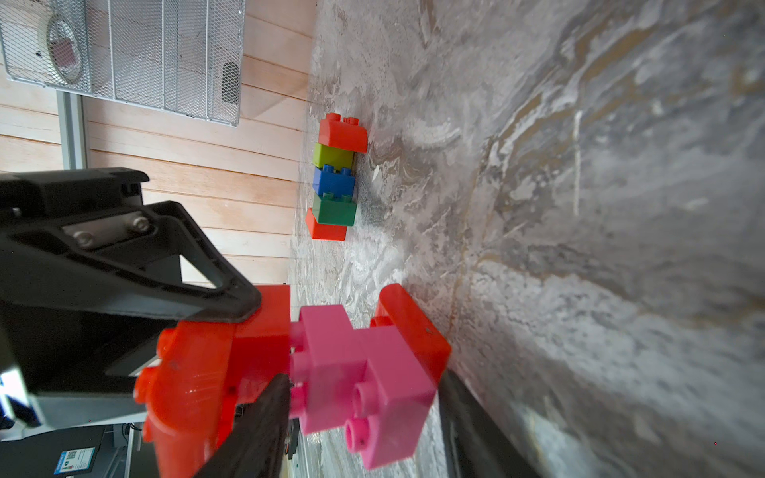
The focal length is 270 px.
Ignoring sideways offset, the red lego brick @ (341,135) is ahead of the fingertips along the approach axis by 16 cm.
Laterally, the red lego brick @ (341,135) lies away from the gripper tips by 2 cm left.
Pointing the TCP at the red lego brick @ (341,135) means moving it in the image up.
